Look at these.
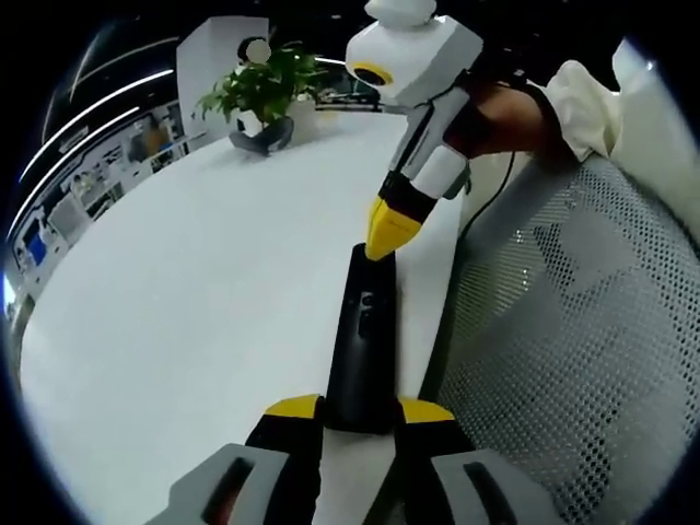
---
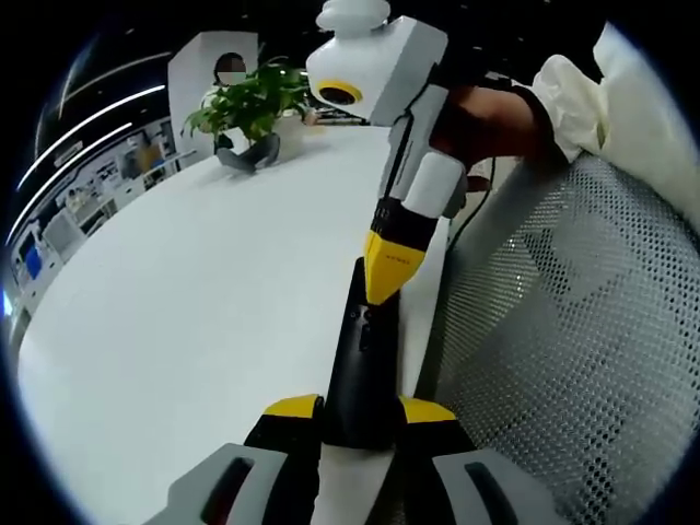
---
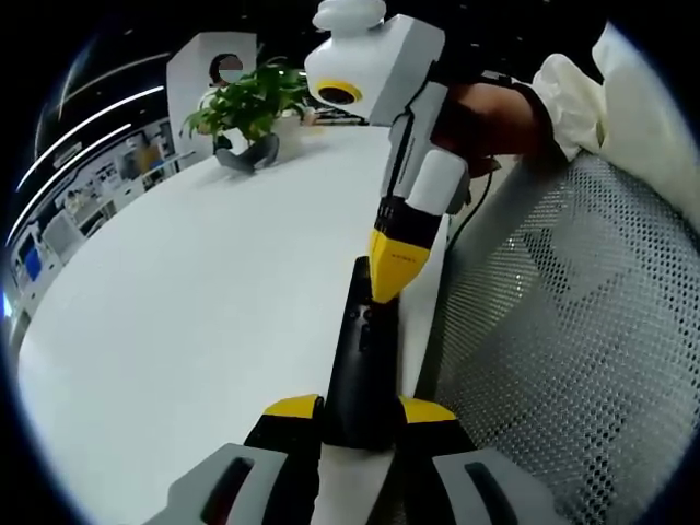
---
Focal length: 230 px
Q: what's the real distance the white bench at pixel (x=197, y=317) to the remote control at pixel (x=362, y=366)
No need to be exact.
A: approx. 157 millimetres
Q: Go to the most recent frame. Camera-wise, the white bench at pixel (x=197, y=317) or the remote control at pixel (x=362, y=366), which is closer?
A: the remote control
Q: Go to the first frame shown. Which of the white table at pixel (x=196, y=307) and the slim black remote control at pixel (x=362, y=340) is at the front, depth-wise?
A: the slim black remote control
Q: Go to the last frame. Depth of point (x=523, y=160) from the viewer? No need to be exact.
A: approx. 142 millimetres
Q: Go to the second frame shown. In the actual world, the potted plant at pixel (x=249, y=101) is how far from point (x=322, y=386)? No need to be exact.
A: approx. 646 millimetres
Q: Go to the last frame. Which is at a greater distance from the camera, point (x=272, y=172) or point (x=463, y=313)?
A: point (x=272, y=172)
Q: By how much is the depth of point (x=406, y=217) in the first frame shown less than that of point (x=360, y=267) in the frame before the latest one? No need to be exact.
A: 57 millimetres
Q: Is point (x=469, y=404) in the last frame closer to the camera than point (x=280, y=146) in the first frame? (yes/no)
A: yes
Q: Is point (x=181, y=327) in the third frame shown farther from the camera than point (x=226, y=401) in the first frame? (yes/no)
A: yes
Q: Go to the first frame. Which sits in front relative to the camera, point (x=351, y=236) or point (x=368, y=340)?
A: point (x=368, y=340)
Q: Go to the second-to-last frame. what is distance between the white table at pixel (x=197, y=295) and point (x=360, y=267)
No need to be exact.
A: approx. 165 millimetres
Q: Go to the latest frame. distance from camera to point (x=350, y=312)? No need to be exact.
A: approx. 154 millimetres
